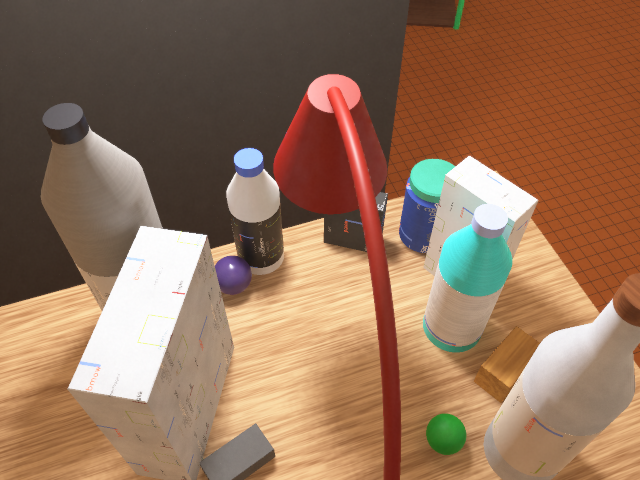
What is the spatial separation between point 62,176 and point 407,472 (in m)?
0.425

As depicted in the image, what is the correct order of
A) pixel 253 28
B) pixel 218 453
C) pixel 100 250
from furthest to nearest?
1. pixel 253 28
2. pixel 218 453
3. pixel 100 250

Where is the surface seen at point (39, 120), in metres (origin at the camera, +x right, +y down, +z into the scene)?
(-0.431, -0.184, 0.939)

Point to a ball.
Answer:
(233,274)

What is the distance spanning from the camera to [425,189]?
68.6 cm

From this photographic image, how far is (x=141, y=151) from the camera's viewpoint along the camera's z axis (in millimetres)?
1053

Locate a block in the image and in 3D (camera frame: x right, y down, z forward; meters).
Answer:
(506, 364), at (0.194, 0.130, 0.636)

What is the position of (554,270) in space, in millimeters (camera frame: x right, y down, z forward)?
(291, 38, 757)

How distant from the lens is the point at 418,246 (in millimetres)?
757

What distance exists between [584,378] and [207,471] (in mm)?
355

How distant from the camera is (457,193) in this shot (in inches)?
24.67

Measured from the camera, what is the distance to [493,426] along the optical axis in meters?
0.593

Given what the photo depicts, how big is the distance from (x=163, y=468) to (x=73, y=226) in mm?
241

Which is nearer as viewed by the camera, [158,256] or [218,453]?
[158,256]

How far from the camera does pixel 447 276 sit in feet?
1.955

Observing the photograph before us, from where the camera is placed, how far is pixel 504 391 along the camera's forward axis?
2.076 feet

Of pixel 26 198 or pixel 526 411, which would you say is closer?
pixel 526 411

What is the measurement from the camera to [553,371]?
1.503 feet

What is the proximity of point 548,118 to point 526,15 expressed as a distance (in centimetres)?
55.5
